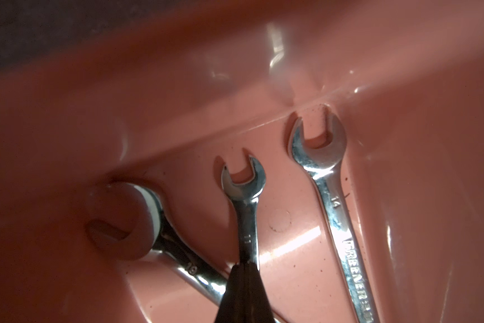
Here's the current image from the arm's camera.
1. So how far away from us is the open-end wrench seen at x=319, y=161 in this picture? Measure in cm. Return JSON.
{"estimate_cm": 9.6}
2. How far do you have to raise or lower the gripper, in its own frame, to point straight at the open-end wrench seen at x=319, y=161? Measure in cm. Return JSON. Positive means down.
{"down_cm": -4.7}
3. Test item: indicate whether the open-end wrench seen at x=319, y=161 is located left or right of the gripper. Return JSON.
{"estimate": "right"}
